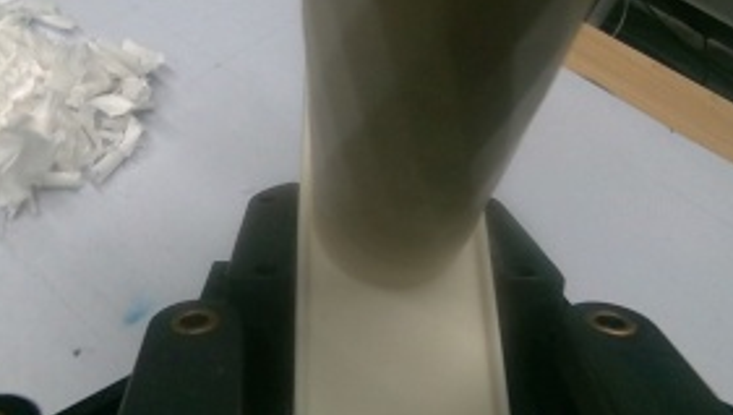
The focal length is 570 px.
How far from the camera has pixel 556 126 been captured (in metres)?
0.310

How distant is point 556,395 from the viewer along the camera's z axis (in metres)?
0.076

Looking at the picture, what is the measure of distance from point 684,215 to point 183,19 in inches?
10.75

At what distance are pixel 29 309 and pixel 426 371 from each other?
6.44 inches

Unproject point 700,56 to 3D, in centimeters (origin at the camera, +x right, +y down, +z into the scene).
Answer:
(85.5, -38.8, 152.3)

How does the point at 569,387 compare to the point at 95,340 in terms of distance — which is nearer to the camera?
the point at 569,387

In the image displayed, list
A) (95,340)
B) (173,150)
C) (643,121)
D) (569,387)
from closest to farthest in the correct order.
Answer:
(569,387), (95,340), (173,150), (643,121)

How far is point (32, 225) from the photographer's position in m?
0.202

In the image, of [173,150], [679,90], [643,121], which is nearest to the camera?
[173,150]

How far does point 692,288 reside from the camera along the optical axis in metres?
0.262

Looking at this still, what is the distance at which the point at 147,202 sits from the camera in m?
0.220

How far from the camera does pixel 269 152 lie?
25.1 centimetres

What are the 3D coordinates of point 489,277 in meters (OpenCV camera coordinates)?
(0.018, 0.010, 0.084)

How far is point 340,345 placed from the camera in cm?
7.8

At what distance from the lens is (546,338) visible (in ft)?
0.260

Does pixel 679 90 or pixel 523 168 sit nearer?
pixel 523 168

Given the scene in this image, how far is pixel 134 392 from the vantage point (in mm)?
60

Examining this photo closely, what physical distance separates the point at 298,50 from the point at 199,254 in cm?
13.7

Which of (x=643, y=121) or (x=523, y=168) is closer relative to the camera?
(x=523, y=168)

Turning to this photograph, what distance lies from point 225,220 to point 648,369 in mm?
181

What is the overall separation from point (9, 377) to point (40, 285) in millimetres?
33

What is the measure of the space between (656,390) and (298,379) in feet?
0.138

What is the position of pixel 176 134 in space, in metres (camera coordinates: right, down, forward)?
(-0.084, -0.032, 0.245)
